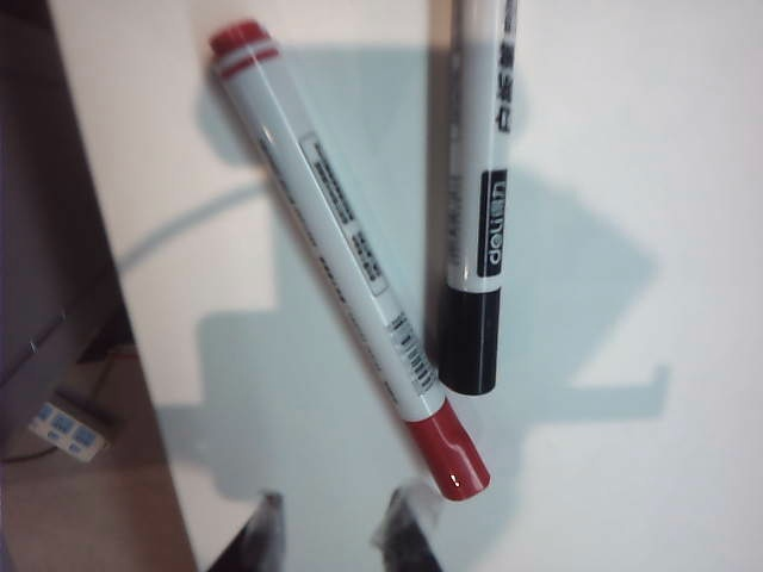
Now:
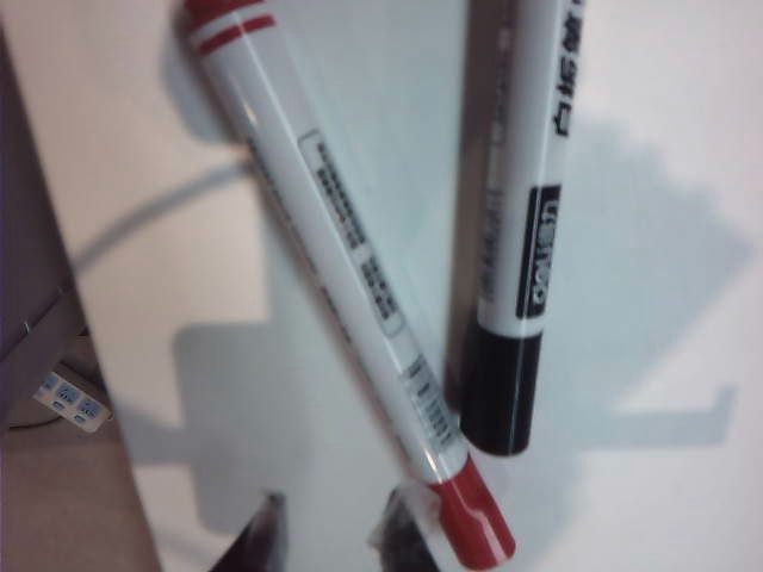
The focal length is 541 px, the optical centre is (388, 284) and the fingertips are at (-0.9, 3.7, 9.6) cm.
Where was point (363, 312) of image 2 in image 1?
[354, 275]
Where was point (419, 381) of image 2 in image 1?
[401, 333]
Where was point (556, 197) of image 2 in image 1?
[503, 179]
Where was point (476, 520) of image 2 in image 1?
[455, 452]
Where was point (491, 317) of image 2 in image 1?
[458, 278]
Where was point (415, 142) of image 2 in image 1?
[391, 142]
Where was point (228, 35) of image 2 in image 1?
[244, 63]
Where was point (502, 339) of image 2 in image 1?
[468, 293]
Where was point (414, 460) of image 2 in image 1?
[400, 402]
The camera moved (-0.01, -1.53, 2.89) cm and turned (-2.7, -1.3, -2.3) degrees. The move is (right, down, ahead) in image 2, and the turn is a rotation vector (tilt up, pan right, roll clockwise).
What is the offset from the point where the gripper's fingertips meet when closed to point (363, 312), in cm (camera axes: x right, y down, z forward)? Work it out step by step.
In image 1: (354, 275)
Lens distortion: small
With the camera's turn undone = (354, 275) rotated by (2.7, 1.3, 2.3) degrees = (367, 248)
Disparity in y = 248 - 312 = -64 px
Pixels from centre = 248 - 284 = -36 px
Depth = (focal length * move down - pixels from centre * move ahead) / disparity = (541 * (-1.53) - (-36) * 2.89) / (-64) = (-827.73 - (-104.04)) / (-64) = -723.69 / (-64) = 11.3 cm
Right of the camera = (x - centre x) * depth / focal length = (363 - 388) * 11.3 / 541 = -0.5 cm
Down from the camera = (y - centre y) * depth / focal length = (312 - 284) * 11.3 / 541 = 0.6 cm
Offset = (right, down, depth) - fingertips = (-0.5, 0.6, 11.3) - (-0.9, 3.7, 9.6) = (0.4, -3.1, 1.7) cm
Is that point where the fingertips would close? no
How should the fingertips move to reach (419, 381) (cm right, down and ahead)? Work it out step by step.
In image 1: (401, 333)
Lens distortion: small
With the camera's turn undone = (401, 333) rotated by (2.7, 1.3, 2.3) degrees = (412, 308)
Disparity in y = 308 - 381 = -73 px
Pixels from centre = 308 - 284 = 24 px
Depth = (focal length * move down - pixels from centre * move ahead) / disparity = (541 * (-1.53) - 24 * 2.89) / (-73) = (-827.73 - 69.36) / (-73) = -897.09 / (-73) = 12.3 cm
Right of the camera = (x - centre x) * depth / focal length = (419 - 388) * 12.3 / 541 = 0.7 cm
Down from the camera = (y - centre y) * depth / focal length = (381 - 284) * 12.3 / 541 = 2.2 cm
Offset = (right, down, depth) - fingertips = (0.7, 2.2, 12.3) - (-0.9, 3.7, 9.6) = (1.6, -1.5, 2.7) cm
Is that point where the fingertips would close? no
